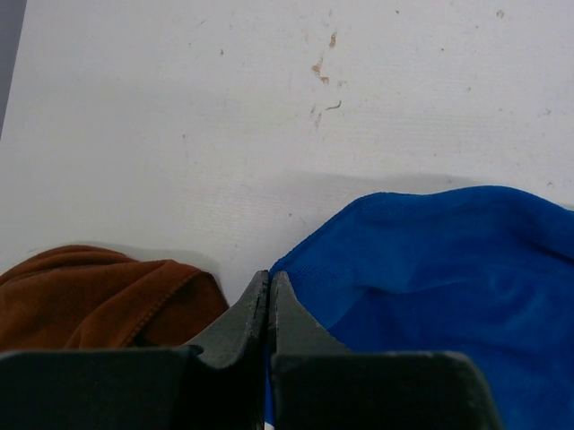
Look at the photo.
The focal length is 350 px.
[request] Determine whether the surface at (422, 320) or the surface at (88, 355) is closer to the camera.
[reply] surface at (88, 355)
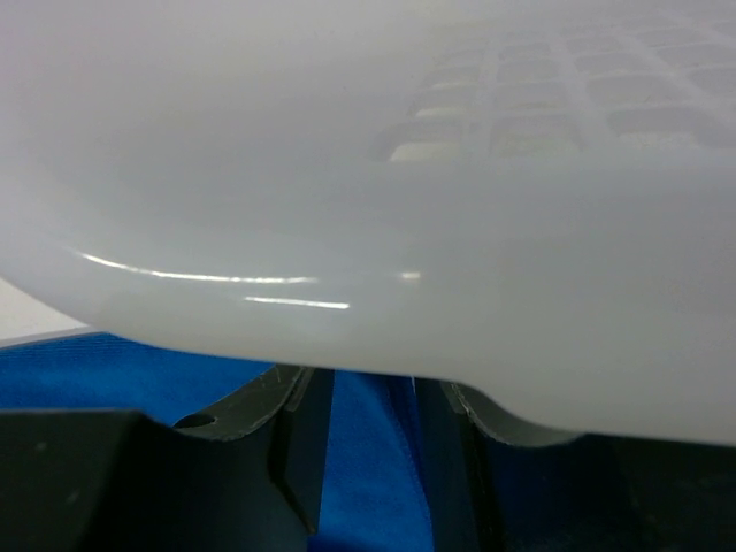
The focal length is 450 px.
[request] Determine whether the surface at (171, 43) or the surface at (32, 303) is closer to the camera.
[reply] surface at (171, 43)
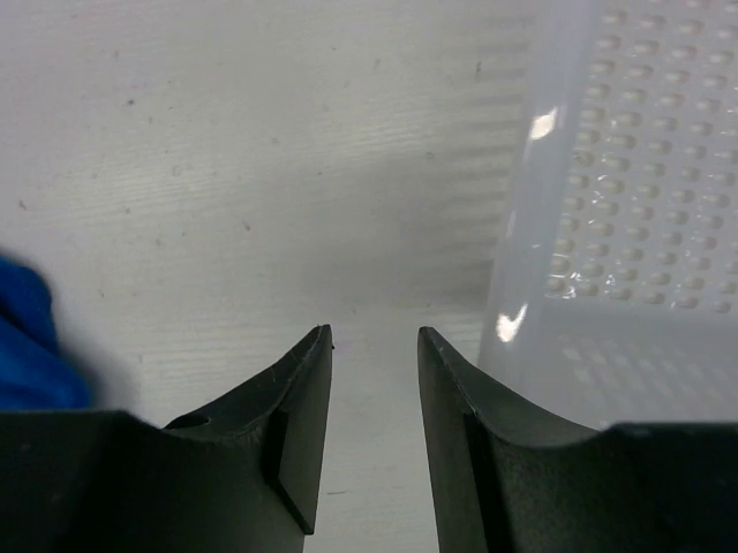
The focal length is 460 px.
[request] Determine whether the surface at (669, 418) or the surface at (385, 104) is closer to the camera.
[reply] surface at (385, 104)
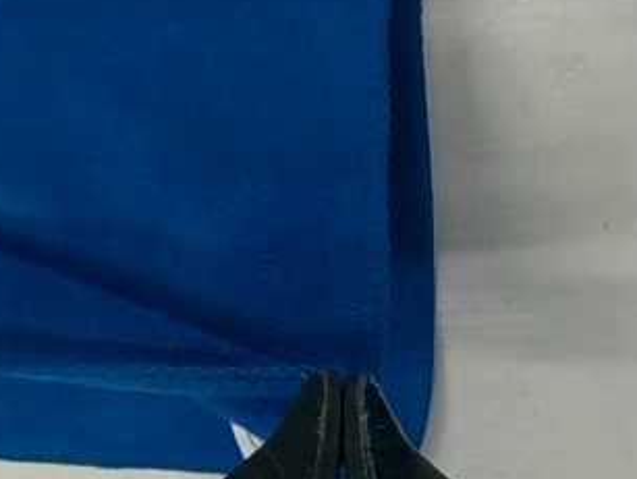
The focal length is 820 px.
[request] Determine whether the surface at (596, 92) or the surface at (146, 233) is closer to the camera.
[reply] surface at (596, 92)
